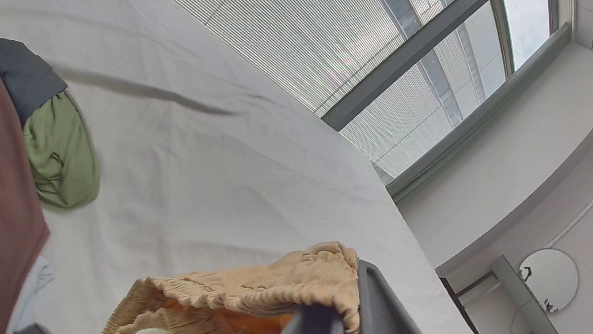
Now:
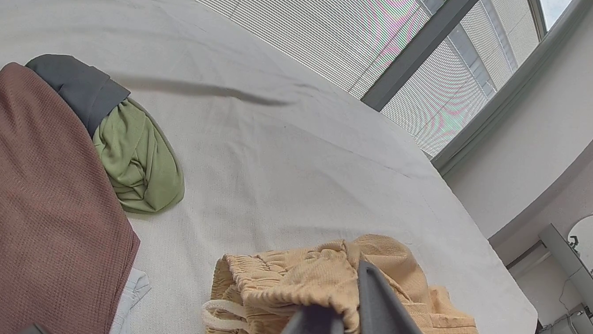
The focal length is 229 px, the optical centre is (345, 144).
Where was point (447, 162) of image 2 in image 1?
[402, 189]
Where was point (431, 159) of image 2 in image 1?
[386, 184]
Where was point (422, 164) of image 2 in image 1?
[374, 188]
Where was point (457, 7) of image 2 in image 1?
[431, 35]
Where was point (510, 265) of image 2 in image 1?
[458, 294]
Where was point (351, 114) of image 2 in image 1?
[304, 131]
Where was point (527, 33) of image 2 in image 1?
[499, 70]
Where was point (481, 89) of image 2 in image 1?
[449, 119]
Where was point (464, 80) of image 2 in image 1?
[432, 108]
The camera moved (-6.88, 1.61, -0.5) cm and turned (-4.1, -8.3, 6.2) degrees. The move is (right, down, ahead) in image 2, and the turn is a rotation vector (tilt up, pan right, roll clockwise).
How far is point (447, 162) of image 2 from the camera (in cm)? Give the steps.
Match in image 1: (402, 189)
Lens distortion: small
Without the rotation = (402, 189) rotated by (4.1, 8.3, -6.2) degrees = (442, 166)
Disparity in x = 442 − 447 = -5 px, too small to triangulate
Estimated depth ≈ 201.7 cm
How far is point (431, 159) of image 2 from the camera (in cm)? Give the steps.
Match in image 1: (386, 184)
Lens distortion: small
Without the rotation = (386, 184) rotated by (4.1, 8.3, -6.2) degrees = (424, 162)
Disparity in x = 424 − 431 = -7 px, too small to triangulate
Estimated depth ≈ 207.8 cm
